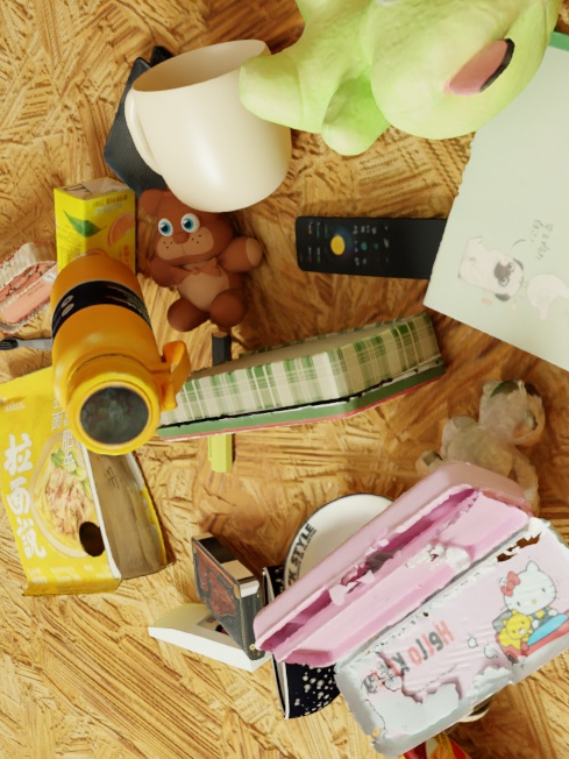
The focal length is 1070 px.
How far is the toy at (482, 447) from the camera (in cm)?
69.6
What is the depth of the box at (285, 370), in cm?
76.0
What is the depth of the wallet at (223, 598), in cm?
93.0
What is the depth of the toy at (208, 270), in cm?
80.9
